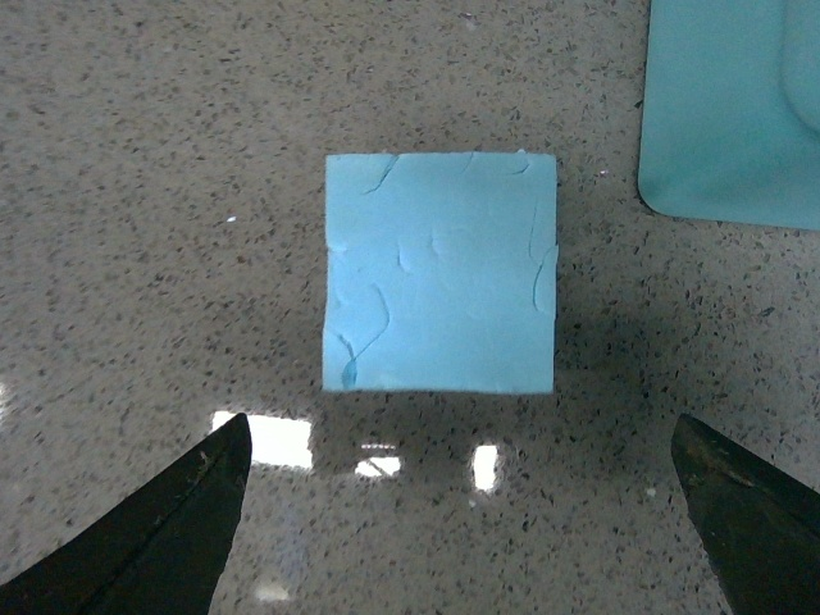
the resting blue block at column 442, row 250 physical width - 2.1 in.
measured depth of the resting blue block at column 442, row 250 - 4.8 in.
